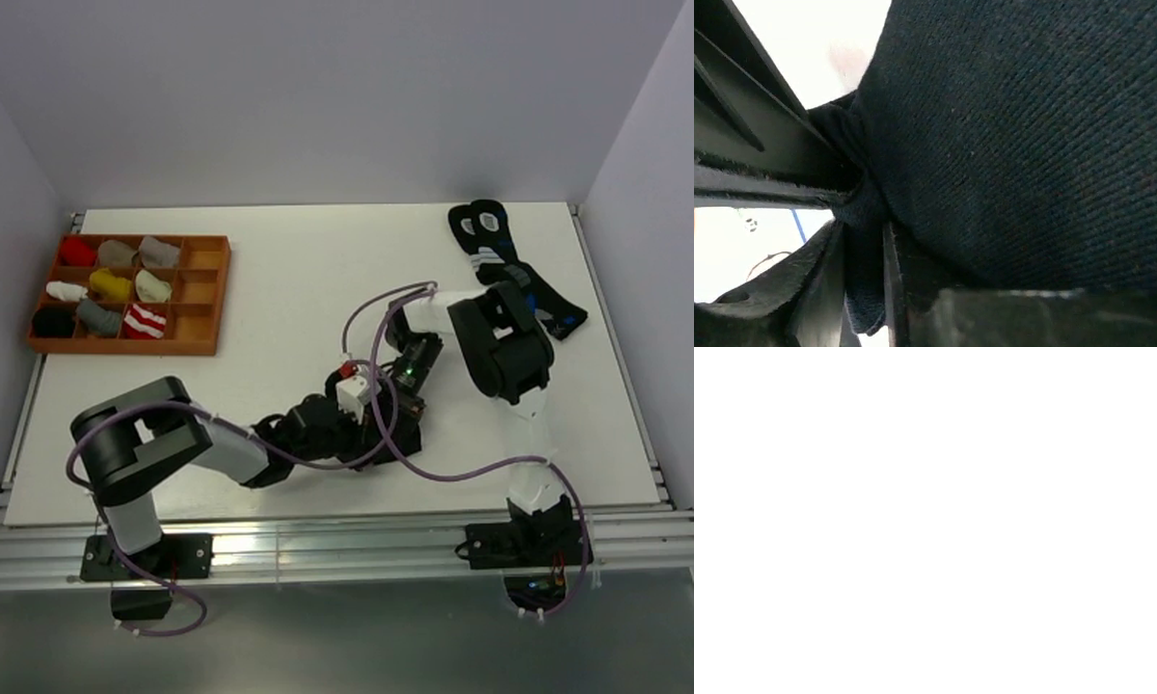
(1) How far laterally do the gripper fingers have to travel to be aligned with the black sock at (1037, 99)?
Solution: 3.4 centimeters right
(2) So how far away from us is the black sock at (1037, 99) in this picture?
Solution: ~7.2 centimeters
